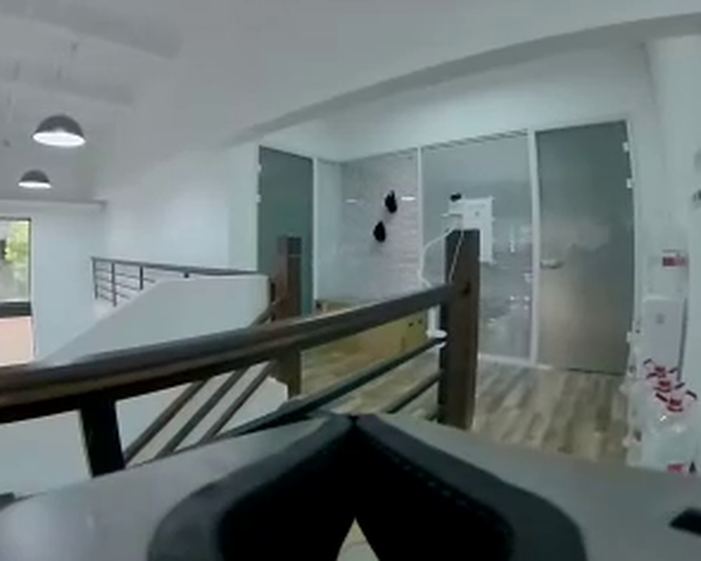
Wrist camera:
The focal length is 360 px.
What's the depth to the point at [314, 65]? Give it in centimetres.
The camera is 232.2 cm from the point at [314, 65].

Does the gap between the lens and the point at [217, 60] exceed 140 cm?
Yep.

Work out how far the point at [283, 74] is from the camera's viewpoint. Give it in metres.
Close to 2.520 m.

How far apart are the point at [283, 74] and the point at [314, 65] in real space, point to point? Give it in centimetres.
About 33.6 cm.

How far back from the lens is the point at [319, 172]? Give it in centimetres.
Estimated at 467.3 cm.

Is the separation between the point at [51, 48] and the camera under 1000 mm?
Nope.

